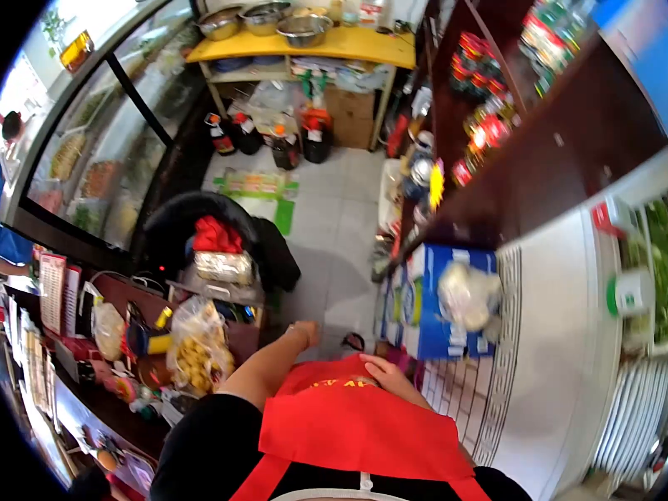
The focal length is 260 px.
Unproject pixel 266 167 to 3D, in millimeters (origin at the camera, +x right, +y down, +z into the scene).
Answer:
(-448, -530, 1561)

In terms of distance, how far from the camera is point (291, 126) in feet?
4.155

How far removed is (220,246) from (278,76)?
0.893 metres

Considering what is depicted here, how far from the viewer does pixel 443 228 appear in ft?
2.029

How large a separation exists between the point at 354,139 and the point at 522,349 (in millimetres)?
1469

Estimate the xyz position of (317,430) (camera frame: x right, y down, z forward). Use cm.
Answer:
(-2.3, 19.2, 22.3)

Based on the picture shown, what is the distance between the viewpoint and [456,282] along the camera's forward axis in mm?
529

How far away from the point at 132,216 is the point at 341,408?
4.602 ft

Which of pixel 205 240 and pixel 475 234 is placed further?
pixel 205 240

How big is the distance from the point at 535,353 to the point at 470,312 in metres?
0.186

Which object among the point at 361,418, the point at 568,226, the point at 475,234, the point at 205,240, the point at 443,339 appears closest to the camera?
the point at 361,418

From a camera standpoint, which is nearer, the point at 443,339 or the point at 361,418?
the point at 361,418

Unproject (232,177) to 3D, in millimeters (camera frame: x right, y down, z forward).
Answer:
(-686, -473, 1555)

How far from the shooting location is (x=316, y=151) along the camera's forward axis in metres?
1.448

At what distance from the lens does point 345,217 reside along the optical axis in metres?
1.454

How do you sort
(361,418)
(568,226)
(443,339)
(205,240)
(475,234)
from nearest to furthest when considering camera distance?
(361,418), (568,226), (443,339), (475,234), (205,240)

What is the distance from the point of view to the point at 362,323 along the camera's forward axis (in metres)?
1.307

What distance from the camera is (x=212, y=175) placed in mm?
1612

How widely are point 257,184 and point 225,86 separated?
2.138 ft

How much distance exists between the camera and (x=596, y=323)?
23.6 centimetres

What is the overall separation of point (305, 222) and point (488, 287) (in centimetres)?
113.2

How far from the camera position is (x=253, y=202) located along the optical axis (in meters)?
1.511
